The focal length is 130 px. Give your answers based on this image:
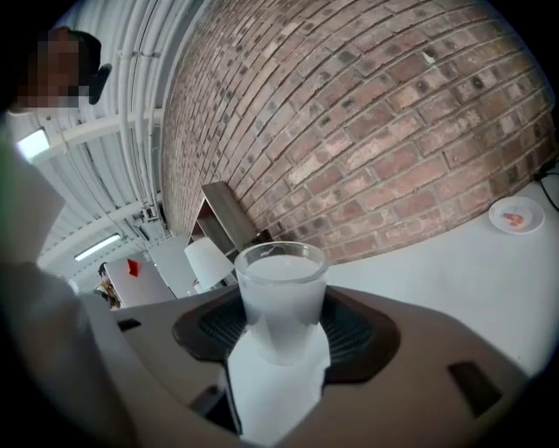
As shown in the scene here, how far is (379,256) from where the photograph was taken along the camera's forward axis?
336 mm

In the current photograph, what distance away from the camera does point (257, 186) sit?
51.8 cm

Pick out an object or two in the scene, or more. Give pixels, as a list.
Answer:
- frosted clear cup [279, 294]

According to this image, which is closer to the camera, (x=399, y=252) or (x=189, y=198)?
(x=399, y=252)

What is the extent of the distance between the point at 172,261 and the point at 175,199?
78.7 centimetres

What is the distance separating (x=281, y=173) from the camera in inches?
16.89

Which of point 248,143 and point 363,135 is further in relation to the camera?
point 248,143

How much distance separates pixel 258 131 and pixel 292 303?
0.50 meters

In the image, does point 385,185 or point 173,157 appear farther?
point 173,157

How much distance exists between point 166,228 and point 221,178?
3592 mm

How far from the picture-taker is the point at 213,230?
73.5 centimetres

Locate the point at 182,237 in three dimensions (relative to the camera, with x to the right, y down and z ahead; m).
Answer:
(-1.154, 0.182, 1.345)

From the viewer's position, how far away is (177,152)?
87.9 centimetres

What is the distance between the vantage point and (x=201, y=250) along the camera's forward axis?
431 millimetres

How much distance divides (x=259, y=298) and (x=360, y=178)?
0.35m

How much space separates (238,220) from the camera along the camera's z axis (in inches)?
23.28

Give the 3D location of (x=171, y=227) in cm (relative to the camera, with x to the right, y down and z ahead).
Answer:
(-259.2, 13.8, 260.9)

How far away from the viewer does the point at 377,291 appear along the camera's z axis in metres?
0.24
